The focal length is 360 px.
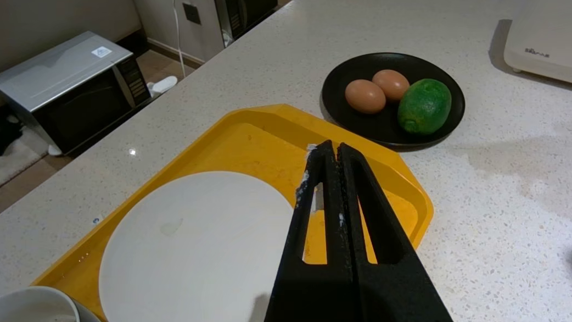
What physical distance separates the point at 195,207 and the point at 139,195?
6.9cm

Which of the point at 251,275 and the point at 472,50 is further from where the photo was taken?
the point at 472,50

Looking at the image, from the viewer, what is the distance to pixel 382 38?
65.2 centimetres

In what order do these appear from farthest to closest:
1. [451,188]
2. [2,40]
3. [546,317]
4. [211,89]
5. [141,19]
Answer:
1. [141,19]
2. [2,40]
3. [211,89]
4. [451,188]
5. [546,317]

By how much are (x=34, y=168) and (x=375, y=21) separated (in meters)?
1.677

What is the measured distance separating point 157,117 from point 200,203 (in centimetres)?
19.1

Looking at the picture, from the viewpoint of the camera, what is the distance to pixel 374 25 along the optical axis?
2.238 ft

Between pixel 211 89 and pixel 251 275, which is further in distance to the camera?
pixel 211 89

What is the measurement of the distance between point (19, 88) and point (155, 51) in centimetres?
86.4

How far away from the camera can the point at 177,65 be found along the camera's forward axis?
217.9cm

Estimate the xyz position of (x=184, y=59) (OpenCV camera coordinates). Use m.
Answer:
(-0.593, -0.595, 2.157)

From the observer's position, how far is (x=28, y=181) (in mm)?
1643

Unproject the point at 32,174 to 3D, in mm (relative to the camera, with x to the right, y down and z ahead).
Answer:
(-1145, 62, 1666)

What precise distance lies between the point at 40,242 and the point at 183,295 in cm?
19.3

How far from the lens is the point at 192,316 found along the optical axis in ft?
1.111

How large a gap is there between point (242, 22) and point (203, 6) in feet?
1.814

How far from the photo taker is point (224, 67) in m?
0.615

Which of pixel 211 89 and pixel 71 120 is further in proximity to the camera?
pixel 71 120

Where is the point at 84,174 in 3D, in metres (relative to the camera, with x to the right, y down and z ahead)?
(-0.260, 0.018, 0.474)

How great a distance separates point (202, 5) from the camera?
1.727m

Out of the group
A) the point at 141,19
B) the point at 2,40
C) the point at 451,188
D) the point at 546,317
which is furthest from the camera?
the point at 141,19

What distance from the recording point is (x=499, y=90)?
1.782 feet

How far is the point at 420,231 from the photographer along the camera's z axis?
385 millimetres
